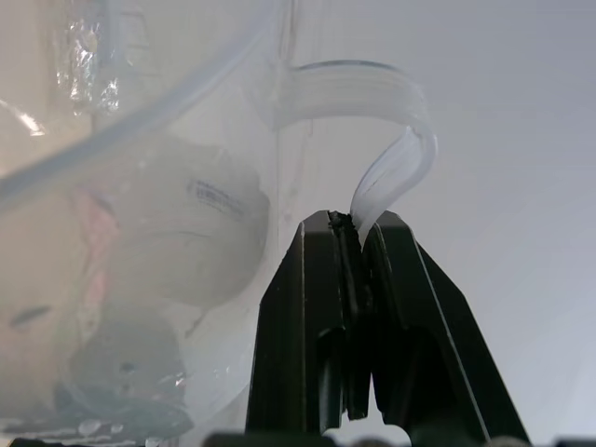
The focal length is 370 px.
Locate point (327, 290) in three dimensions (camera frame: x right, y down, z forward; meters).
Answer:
(0.005, 0.011, 0.060)

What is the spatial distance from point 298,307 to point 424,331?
1.9 centimetres

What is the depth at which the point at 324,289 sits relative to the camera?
0.197 feet

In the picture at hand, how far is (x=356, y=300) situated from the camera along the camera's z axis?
0.201 ft

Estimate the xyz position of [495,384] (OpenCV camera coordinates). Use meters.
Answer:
(0.029, 0.024, 0.053)

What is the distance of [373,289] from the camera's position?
64mm

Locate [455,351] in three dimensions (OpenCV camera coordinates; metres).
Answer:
(0.024, 0.020, 0.054)

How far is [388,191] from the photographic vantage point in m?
0.076

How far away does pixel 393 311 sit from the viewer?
0.185 feet

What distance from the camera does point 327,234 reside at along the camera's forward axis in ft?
0.233

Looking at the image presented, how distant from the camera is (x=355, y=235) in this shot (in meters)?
0.073

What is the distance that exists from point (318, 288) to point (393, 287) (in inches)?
0.47

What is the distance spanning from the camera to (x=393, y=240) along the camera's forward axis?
0.222 ft

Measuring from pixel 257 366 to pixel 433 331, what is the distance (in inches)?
1.05

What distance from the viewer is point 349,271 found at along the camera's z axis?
0.215 ft
